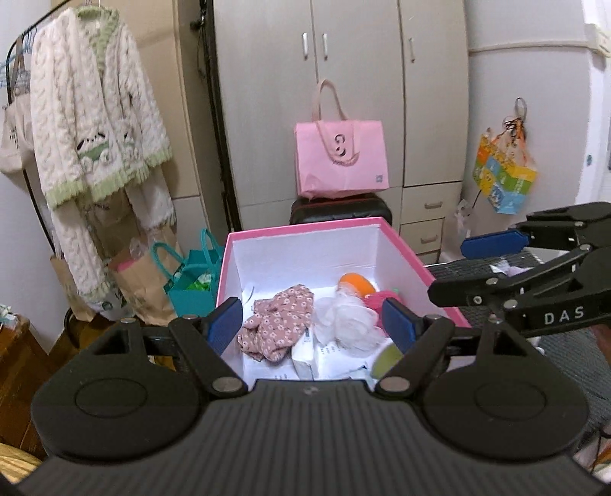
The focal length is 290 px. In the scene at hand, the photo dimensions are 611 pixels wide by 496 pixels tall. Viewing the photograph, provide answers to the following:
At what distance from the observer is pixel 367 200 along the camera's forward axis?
3.308ft

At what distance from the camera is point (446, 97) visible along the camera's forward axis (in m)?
1.012

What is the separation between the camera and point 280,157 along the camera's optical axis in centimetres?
103.7

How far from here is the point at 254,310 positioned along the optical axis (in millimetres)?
328

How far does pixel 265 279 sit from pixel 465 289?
0.953 feet

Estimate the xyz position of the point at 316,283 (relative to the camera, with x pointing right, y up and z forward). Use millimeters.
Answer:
(11, -68, 406)

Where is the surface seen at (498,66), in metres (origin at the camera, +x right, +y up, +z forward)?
(0.761, 0.678, 0.799)

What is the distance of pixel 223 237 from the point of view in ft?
4.483

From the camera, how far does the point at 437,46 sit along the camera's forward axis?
2.948ft

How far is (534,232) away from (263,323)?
0.261 meters

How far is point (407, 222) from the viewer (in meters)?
1.280

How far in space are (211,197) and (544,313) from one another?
1.299 metres

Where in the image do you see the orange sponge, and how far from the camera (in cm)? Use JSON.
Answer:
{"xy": [355, 282], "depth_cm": 36.0}

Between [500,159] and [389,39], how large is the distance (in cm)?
61.0

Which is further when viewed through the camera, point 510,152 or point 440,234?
point 440,234

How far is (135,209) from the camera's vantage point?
1.004 m

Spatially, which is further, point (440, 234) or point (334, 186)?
point (440, 234)

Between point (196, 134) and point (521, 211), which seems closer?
point (521, 211)
